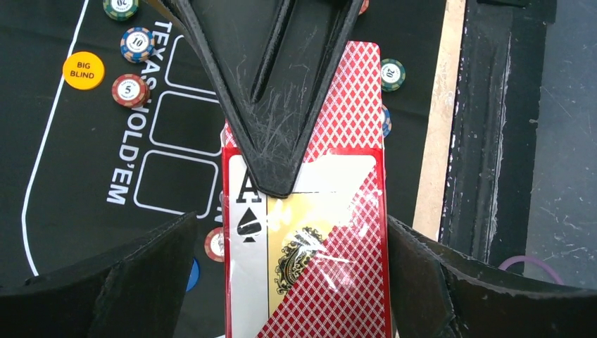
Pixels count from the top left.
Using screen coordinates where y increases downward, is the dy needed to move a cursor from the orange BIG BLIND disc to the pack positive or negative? positive
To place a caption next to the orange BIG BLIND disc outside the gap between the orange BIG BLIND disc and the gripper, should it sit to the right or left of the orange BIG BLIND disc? left
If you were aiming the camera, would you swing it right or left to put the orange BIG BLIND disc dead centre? left
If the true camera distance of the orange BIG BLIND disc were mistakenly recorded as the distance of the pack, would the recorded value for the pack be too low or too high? too high
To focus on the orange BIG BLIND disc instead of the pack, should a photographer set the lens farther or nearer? farther
